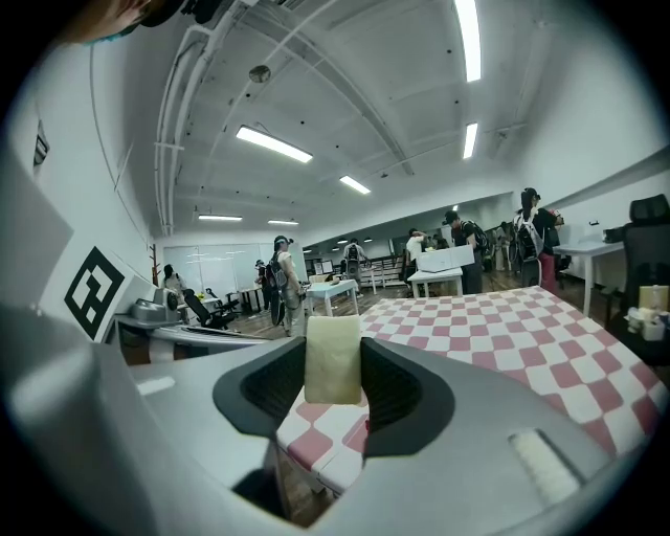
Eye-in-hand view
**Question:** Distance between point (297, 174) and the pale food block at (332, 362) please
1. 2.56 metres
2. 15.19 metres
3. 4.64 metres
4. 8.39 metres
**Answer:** 3

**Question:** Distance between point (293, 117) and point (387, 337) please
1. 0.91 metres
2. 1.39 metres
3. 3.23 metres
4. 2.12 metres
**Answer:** 3

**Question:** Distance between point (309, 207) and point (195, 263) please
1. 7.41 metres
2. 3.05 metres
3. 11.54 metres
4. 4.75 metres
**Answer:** 4

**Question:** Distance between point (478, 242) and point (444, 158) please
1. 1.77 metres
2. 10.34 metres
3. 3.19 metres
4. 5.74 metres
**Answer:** 3

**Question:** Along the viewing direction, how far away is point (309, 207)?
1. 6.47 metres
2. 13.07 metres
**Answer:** 1

